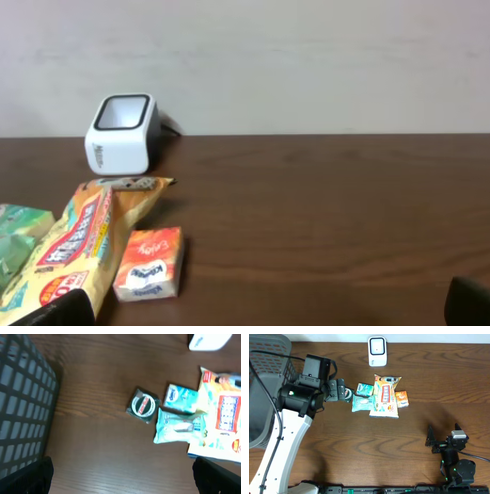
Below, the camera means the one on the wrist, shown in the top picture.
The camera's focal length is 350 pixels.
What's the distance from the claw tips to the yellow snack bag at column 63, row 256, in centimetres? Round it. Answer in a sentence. The straight-line distance between the gripper tips and the yellow snack bag at column 63, row 256 is 28 centimetres.
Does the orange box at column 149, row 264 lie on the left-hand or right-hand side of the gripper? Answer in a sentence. The orange box at column 149, row 264 lies to the gripper's left.
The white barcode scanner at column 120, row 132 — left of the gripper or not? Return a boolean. True
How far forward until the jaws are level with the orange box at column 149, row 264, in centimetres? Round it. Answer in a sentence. The fingertips would draw level with the orange box at column 149, row 264 after a forward move of 18 centimetres.
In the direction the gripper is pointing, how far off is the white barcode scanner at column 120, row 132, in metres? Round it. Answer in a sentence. Only counting the approach direction, the white barcode scanner at column 120, row 132 is forward of the fingertip plane by 0.40 metres.
